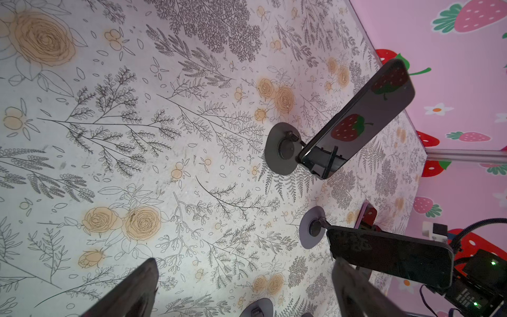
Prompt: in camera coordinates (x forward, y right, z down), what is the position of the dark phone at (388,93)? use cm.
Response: (20.4, 16.2, -7.7)

